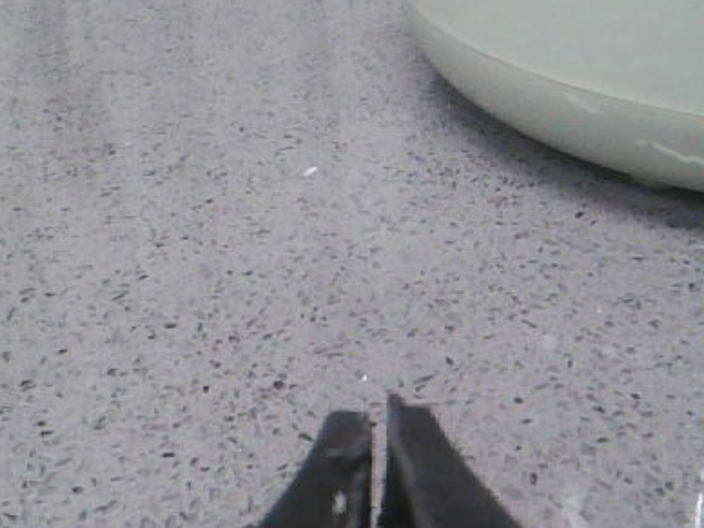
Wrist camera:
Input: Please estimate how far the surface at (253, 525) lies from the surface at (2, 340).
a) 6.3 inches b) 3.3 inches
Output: b)
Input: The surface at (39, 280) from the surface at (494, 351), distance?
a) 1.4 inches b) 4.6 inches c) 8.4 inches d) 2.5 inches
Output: b)
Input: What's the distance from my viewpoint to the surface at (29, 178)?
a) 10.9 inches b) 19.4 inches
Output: a)
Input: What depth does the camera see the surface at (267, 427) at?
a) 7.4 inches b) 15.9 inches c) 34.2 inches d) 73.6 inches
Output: a)
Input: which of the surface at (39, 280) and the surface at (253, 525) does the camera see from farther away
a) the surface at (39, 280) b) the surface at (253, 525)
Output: a)
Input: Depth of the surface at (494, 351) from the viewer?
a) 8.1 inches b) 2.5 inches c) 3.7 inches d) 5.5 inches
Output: a)
